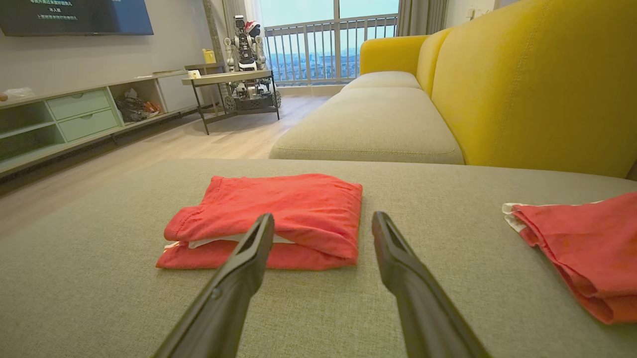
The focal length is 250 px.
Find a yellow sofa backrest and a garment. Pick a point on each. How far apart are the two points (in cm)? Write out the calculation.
Yellow sofa backrest: pixel (534, 93), depth: about 46.4 cm
Garment: pixel (310, 200), depth: about 27.0 cm
Difference in the image plane: about 47.8 cm
Depth difference = 46.4 - 27.0 = 19.4 cm
Straight-line distance = sqrt(difference in the image plane^2 + depth difference^2) = sqrt(47.8^2 + 19.4^2) = 51.6 cm
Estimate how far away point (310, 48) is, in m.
3.688
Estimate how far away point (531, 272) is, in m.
0.219
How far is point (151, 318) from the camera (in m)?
0.222
